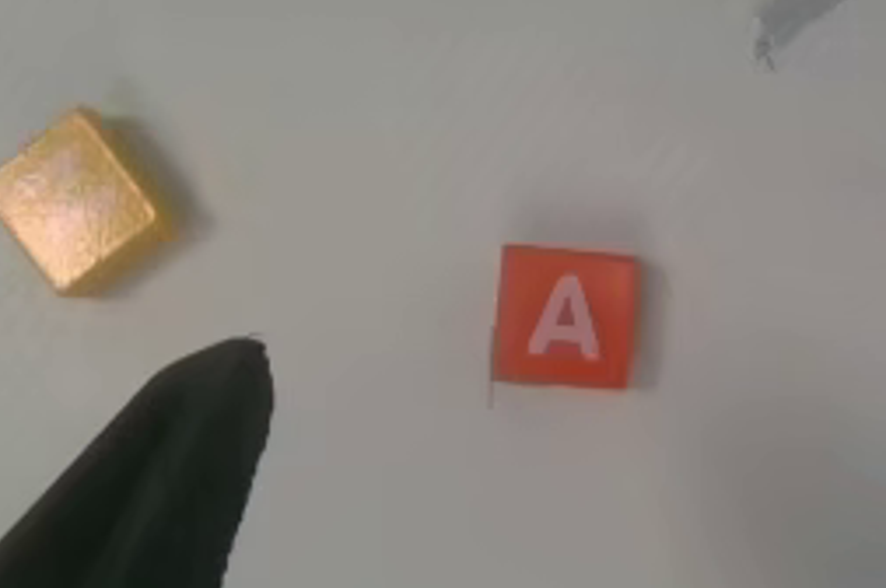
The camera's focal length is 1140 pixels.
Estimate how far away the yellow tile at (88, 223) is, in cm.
23.7
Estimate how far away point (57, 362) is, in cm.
25.8
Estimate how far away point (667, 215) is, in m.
0.261
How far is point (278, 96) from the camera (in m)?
0.255
